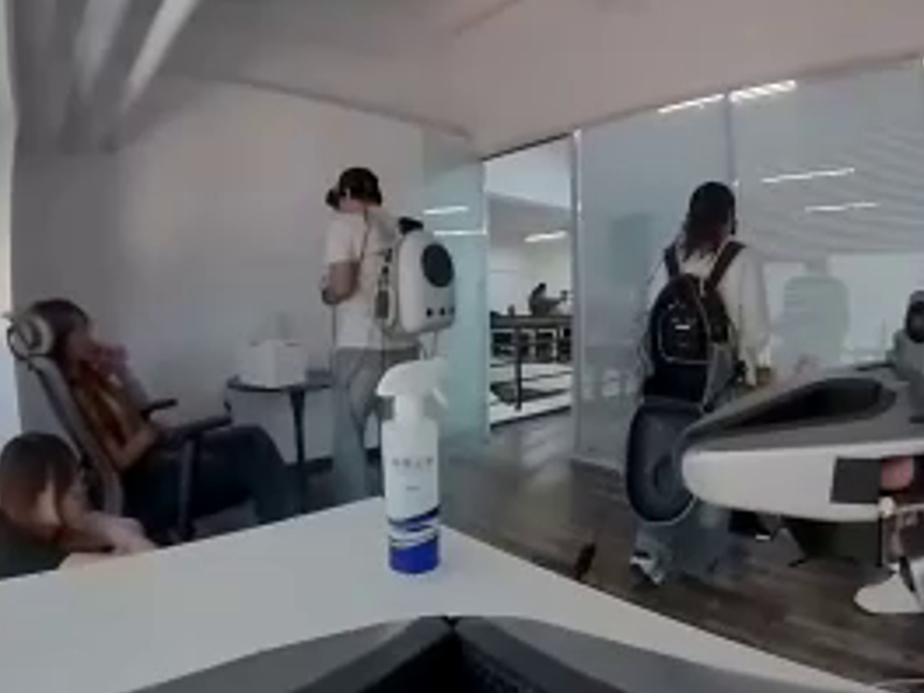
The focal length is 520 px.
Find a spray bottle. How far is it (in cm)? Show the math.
Location: (407, 481)
Edge pixels: (407, 365), (414, 572)
Size in pixels = sqrt((414 - 407)**2 + (572 - 365)**2) = 207 px
Actual size ~ 23.0 cm
Distance = focal length * actual size / size in pixels = 520 * 23.0 / 207 = 57.8 cm
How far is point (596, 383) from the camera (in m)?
3.603
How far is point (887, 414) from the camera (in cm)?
17.8
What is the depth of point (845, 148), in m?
2.280
